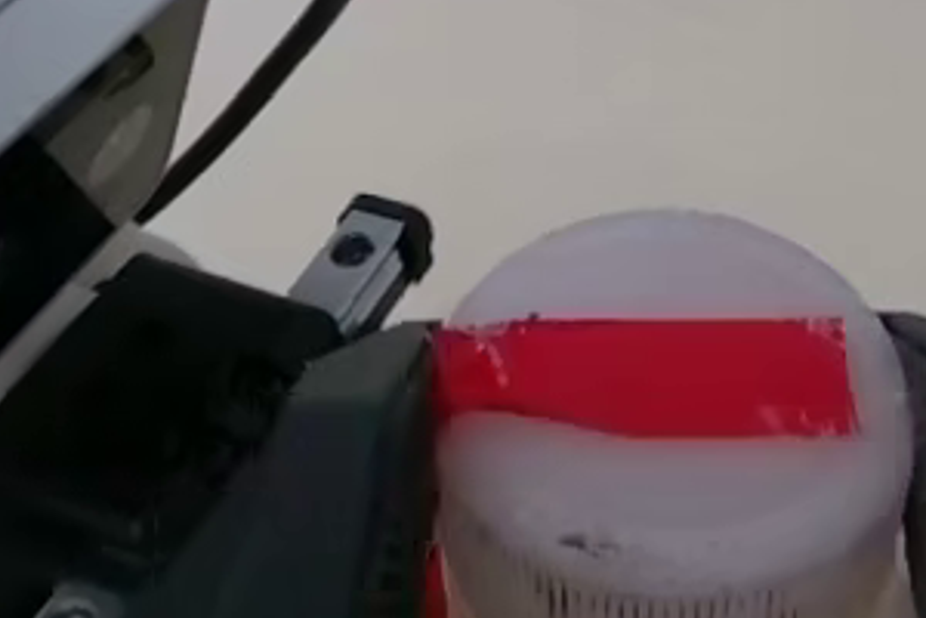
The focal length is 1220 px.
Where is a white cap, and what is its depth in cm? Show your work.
Position in the image: (662, 597)
Opposite edges: (442, 494), (905, 494)
Apparent size = 905 − 442 = 463 px
Real size ≈ 3.4 cm
Depth = focal length × real size / apparent size = 1220 × 3.4 / 463 = 9.0 cm
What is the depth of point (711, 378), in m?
0.092
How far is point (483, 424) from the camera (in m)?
0.093
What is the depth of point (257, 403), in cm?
14.2
